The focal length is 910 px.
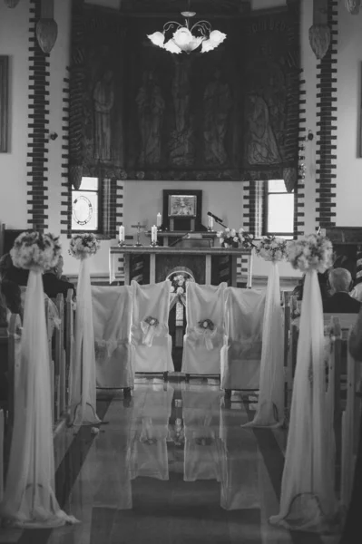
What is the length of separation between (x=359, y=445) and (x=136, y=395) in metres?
5.07

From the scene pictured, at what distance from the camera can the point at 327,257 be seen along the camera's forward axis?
18.8 feet

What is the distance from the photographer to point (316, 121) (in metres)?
15.3

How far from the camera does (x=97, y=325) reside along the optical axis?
9.39 meters

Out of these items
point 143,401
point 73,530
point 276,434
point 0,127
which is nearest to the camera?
point 73,530

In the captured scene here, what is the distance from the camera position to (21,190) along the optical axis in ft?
49.5

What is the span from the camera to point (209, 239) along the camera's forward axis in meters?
14.4

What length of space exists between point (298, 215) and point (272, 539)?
36.3ft

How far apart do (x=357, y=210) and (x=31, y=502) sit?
35.6 feet

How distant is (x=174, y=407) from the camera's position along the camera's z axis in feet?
29.0

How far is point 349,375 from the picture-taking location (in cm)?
535

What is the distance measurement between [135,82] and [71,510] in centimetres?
1196

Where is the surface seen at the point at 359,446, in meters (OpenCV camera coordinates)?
(0.90, 0.88, 4.62)

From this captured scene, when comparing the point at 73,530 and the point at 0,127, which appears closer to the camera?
the point at 73,530

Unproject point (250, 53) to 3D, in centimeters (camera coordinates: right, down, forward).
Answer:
(124, -388, 1623)

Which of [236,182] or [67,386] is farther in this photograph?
[236,182]

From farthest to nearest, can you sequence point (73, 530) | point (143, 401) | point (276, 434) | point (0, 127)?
point (0, 127), point (143, 401), point (276, 434), point (73, 530)

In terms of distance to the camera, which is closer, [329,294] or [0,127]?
[329,294]

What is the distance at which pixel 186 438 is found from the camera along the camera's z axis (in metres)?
7.55

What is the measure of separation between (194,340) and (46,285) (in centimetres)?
177

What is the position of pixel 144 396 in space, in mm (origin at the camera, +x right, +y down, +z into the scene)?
(-375, 1288, 9422)

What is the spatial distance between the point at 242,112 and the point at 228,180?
1.24 m

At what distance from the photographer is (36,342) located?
5504mm
